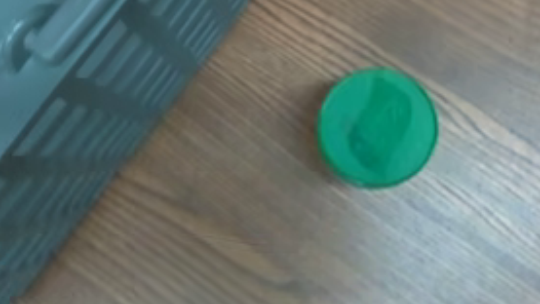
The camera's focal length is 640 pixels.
**Question:** To slide the green-lidded jar to the horizontal centre of the photo, which way should it move, left or right? Format: JSON
**Answer:** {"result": "left"}

**Question:** Which half, top or bottom, does the green-lidded jar occupy after the frame is given a three-quarter turn anticlockwise? Format: JSON
**Answer:** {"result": "bottom"}

